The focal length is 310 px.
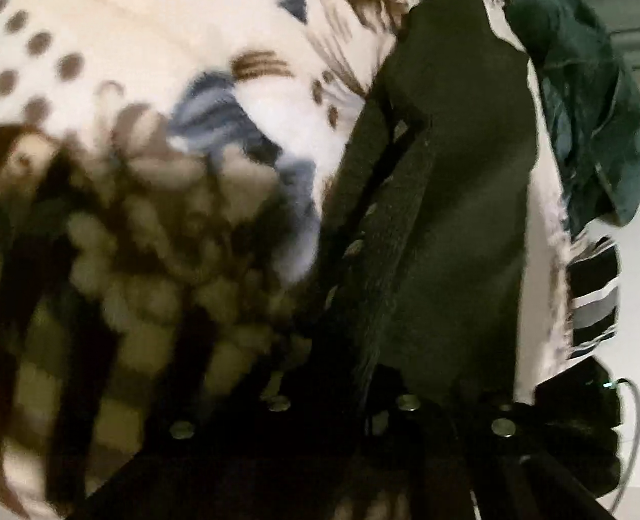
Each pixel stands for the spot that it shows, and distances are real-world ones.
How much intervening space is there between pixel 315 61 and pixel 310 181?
0.198ft

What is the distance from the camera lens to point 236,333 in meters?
0.100

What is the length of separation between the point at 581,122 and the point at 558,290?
52.6 centimetres

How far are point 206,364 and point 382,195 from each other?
9.8 cm

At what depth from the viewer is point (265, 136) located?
0.109 meters

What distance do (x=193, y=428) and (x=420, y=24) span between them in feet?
0.927

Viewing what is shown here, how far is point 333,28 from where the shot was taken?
0.432ft

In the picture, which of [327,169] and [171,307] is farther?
[327,169]

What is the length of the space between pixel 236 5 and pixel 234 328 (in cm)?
13.1

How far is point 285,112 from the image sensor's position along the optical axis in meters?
0.115

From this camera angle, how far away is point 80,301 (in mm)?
69

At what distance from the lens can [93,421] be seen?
0.218ft

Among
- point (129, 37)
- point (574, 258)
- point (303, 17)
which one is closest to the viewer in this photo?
point (129, 37)

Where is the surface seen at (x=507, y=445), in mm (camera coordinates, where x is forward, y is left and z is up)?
(58, -47, -47)

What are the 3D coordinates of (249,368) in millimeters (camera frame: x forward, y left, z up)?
(102, 25, -37)

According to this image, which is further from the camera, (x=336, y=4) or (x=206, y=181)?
(x=336, y=4)

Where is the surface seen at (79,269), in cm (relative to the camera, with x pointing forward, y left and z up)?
(7.0, 6.9, -0.3)

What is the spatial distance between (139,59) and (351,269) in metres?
0.112

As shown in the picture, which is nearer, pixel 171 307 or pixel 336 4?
pixel 171 307

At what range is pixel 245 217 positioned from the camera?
10.4cm

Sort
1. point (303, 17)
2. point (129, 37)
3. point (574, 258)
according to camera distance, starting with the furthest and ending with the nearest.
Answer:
point (574, 258)
point (303, 17)
point (129, 37)

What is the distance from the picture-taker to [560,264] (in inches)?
20.17

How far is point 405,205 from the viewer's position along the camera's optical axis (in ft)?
0.409
